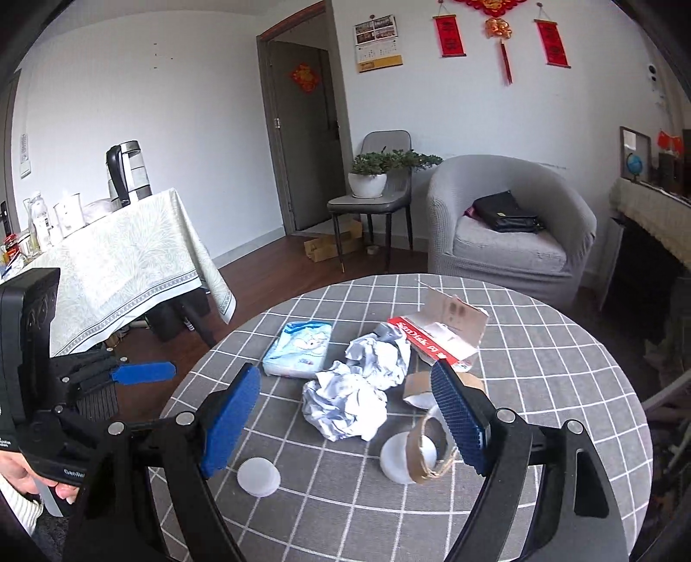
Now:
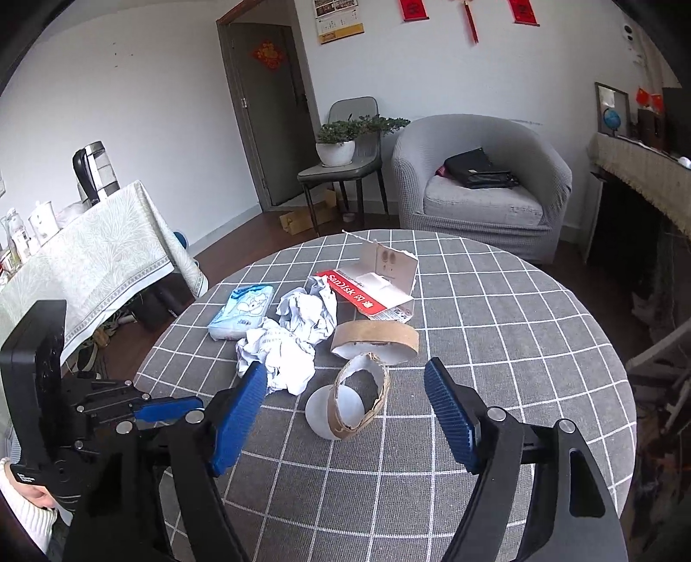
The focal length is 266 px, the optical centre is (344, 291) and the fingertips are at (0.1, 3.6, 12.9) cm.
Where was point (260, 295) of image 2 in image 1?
[319, 333]
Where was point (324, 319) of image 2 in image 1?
[398, 368]
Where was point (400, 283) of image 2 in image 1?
[467, 336]
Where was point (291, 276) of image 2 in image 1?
[345, 315]
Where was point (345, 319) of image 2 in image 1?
[412, 367]
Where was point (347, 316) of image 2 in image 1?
[414, 364]
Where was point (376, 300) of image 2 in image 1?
[449, 352]
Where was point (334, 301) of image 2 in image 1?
[408, 350]
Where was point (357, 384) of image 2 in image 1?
[429, 431]
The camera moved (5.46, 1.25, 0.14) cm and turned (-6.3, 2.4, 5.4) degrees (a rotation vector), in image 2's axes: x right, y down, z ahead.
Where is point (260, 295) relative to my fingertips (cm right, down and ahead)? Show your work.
Same point in image 1: (319, 333)
Lens distortion: small
Without the rotation = (319, 333) rotated by (6.3, -2.4, -5.4) degrees = (311, 306)
Parallax in x = 311 - 260 = 51 px
Pixels from centre = 311 - 344 = -33 px
Depth = (focal length * move right - pixels from centre * move ahead) / parallax = (266 * 5.46 - (-33) * 0.14) / 51 = (1452.36 - (-4.62)) / 51 = 1456.98 / 51 = 28.6 cm
Right of the camera ~ -9.4 cm
Down from the camera ~ 0.4 cm
From the fingertips = (right, down, depth) - fingertips = (-9.4, 0.4, 28.6) - (0.1, 3.6, 12.9) = (-9.5, -3.2, 15.7) cm
Between the fingers? no
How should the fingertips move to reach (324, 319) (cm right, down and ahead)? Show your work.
Same point in image 1: (398, 368)
Lens distortion: small
Without the rotation = (398, 368) rotated by (6.3, -2.4, -5.4) degrees = (391, 332)
Parallax in x = 391 - 324 = 67 px
Pixels from centre = 391 - 344 = 47 px
Depth = (focal length * move right - pixels from centre * move ahead) / parallax = (266 * 5.46 - 47 * 0.14) / 67 = (1452.36 - 6.58) / 67 = 1445.78 / 67 = 21.6 cm
Right of the camera = (x - centre x) * depth / focal length = (324 - 344) * 21.6 / 266 = -1.6 cm
Down from the camera = (y - centre y) * depth / focal length = (319 - 291) * 21.6 / 266 = 2.3 cm
From the fingertips = (right, down, depth) - fingertips = (-1.6, 2.3, 21.6) - (0.1, 3.6, 12.9) = (-1.7, -1.3, 8.7) cm
Between the fingers? no
